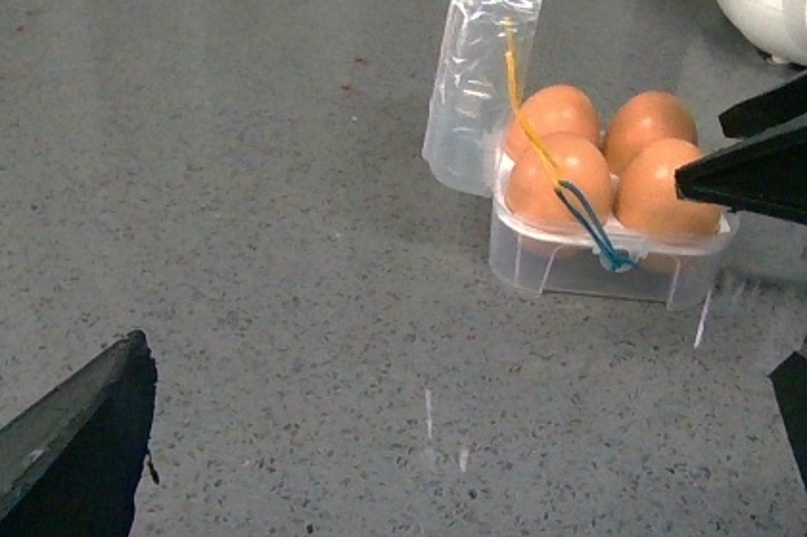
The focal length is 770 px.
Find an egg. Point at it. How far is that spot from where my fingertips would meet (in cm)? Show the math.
Where the fingertips would meet: pixel (463, 361), depth ≈ 10.2 cm
Egg: pixel (652, 208), depth ≈ 29.7 cm
Forward = object depth − fingertip depth = 29.7 − 10.2 = 19.5 cm
Right of the fingertips ≈ 9.1 cm
Down from the fingertips ≈ -1.8 cm
Distance = √(forward² + right² + down²) = √(19.5² + 9.1² + (-1.8)²) = 21.6 cm
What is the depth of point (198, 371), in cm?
27.2
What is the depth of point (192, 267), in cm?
32.1
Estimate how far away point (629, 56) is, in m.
0.549
